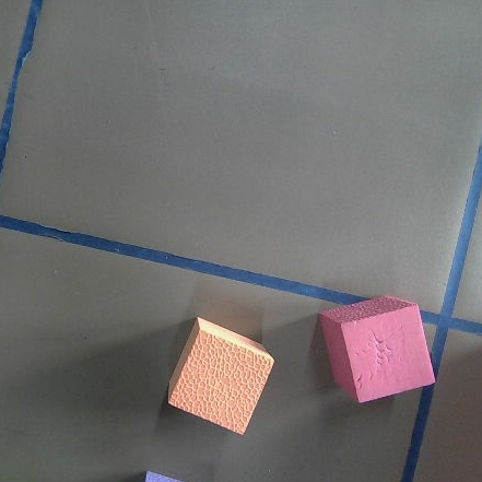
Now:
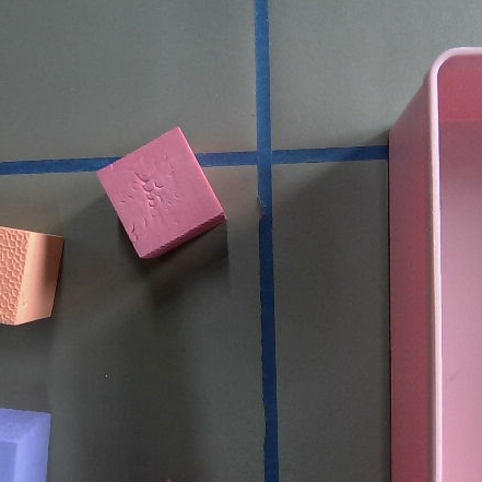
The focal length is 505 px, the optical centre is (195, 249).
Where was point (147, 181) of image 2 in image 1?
[380, 342]
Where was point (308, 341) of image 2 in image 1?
[440, 478]
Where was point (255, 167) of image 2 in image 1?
[435, 327]
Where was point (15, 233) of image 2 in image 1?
[262, 358]
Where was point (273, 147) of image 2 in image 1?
[454, 314]
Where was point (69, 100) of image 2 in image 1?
[295, 228]
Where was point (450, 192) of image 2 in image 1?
out of view
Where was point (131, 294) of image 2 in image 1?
[307, 407]
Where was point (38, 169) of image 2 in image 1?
[253, 281]
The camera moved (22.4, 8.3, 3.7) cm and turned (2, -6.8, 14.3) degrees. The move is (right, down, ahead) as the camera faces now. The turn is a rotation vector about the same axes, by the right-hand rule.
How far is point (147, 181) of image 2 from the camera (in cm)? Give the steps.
Same point in image 1: (380, 342)
Lens distortion: small
Without the rotation = (380, 342) rotated by (-2, 6.8, -14.3) degrees = (473, 306)
Disparity in x = 473 − 147 = 326 px
Pixels from centre = 473 − 195 = 278 px
Depth = (focal length × move right − pixels from centre × move ahead) ÷ disparity = (505 × 22.4 − 278 × 3.7) ÷ 326 = (11312 − 1028.6) ÷ 326 = 10283.4 ÷ 326 = 31.5 cm
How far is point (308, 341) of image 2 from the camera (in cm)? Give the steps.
Same point in image 1: (440, 478)
Lens distortion: small
Without the rotation = (440, 478) rotated by (-2, 6.8, -14.3) degrees = (581, 436)
Disparity in x = 581 − 308 = 273 px
Pixels from centre = 581 − 195 = 386 px
Depth = (focal length × move right − pixels from centre × move ahead) ÷ disparity = (505 × 22.4 − 386 × 3.7) ÷ 273 = (11312 − 1428.2) ÷ 273 = 9883.8 ÷ 273 = 36.2 cm
